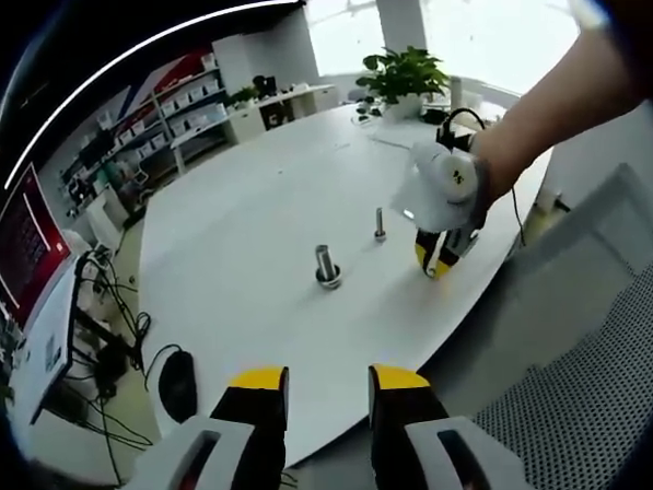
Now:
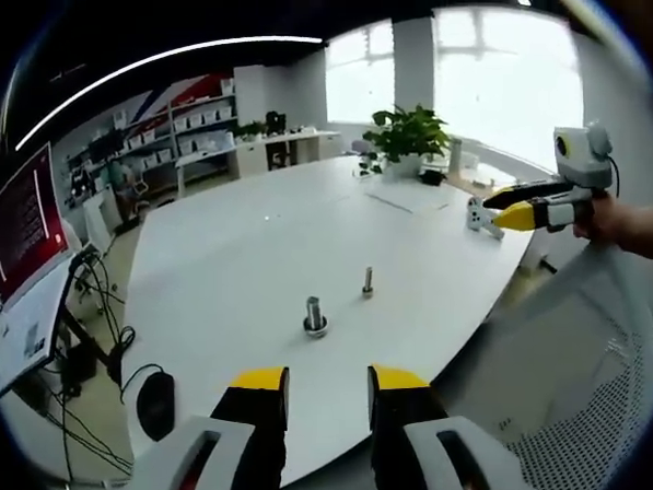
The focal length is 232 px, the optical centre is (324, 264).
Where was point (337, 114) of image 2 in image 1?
[328, 67]
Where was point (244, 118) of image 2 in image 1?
[232, 88]
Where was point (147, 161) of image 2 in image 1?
[142, 151]
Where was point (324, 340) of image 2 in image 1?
[338, 291]
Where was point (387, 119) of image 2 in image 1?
[379, 63]
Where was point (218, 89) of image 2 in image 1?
[199, 66]
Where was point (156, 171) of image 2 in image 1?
[153, 158]
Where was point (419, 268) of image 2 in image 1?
hidden
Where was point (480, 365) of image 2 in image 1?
[505, 308]
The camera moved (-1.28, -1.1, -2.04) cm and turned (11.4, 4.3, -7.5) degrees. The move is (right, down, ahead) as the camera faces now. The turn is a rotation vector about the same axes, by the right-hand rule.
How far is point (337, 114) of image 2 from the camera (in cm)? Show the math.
Same point in image 1: (328, 67)
Lens distortion: too large to triangulate
Depth by eye ~ 381.0 cm
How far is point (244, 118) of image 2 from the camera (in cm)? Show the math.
Same point in image 1: (232, 88)
Lens distortion: too large to triangulate
Depth by eye ~ 451.2 cm
